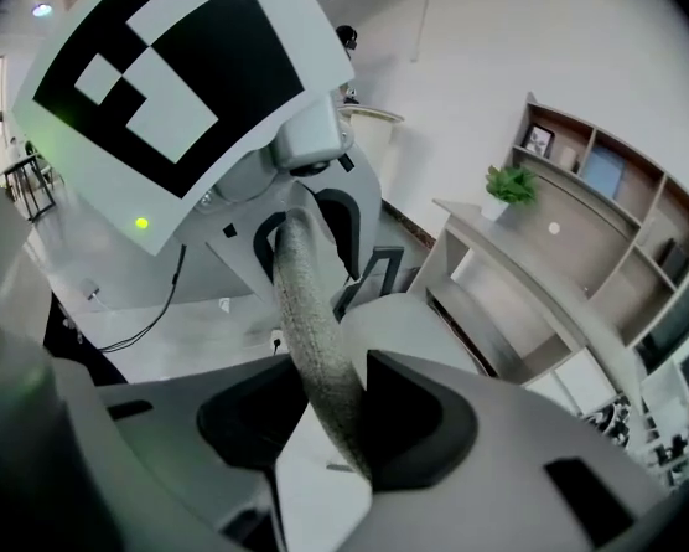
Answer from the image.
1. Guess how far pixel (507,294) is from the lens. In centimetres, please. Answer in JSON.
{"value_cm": 78.7}
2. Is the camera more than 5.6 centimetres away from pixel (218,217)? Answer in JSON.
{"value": true}
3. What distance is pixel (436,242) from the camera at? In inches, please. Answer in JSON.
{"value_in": 28.3}
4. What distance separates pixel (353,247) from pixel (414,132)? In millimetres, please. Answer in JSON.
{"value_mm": 1528}
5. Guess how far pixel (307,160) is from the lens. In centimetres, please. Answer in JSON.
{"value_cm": 6.0}
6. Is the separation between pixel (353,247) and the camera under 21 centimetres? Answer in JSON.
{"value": true}
